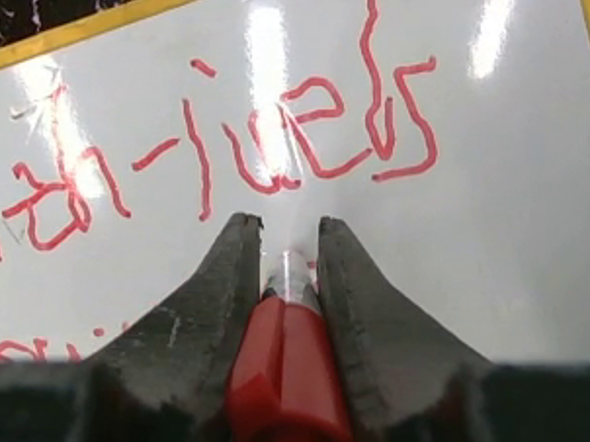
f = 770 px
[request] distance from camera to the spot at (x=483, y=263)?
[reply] About 22.9 centimeters.
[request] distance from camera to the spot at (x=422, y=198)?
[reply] About 22.5 centimeters.
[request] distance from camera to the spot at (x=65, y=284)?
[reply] About 25.4 centimeters.
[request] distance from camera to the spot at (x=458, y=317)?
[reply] About 23.6 centimeters.
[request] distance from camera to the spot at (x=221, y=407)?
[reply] About 7.3 centimeters.
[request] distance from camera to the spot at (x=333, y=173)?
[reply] About 22.7 centimeters.
